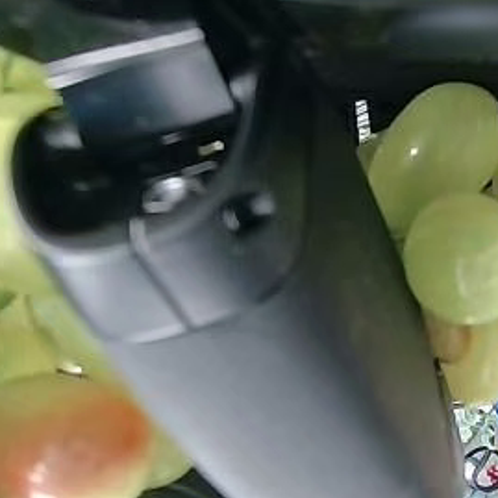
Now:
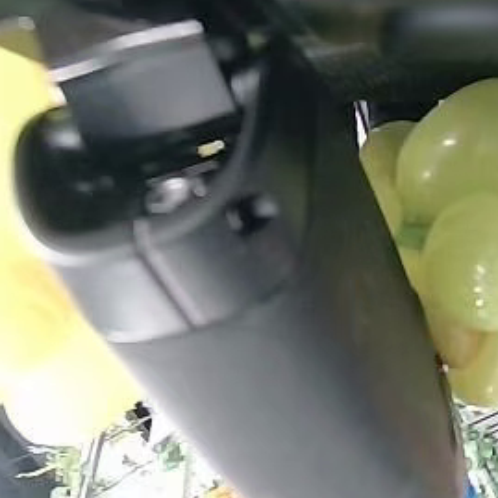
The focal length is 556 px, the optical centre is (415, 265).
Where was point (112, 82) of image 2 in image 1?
moved
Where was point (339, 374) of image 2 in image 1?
on the gripper
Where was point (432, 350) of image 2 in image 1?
on the gripper
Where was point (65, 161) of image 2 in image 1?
on the gripper
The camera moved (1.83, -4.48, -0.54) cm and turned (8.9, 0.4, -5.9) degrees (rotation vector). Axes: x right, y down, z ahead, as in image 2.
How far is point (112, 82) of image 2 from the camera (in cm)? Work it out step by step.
In image 1: it moved, so can't triangulate
Depth ≈ 5.0 cm
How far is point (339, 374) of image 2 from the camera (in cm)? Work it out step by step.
In image 1: it moves with the camera, so can't triangulate
Depth ≈ 6.3 cm
